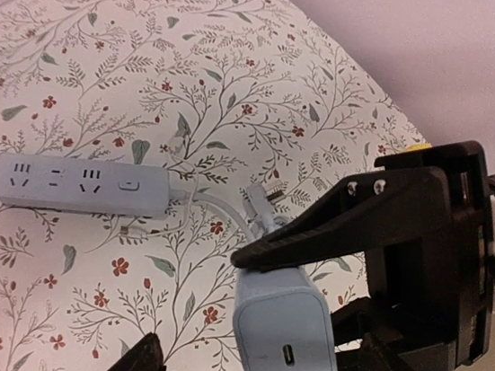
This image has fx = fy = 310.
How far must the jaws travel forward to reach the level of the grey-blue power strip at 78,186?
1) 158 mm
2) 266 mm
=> 1
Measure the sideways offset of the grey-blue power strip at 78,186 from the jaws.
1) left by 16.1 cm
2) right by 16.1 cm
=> 1
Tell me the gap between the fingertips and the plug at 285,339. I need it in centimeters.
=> 1.9 cm
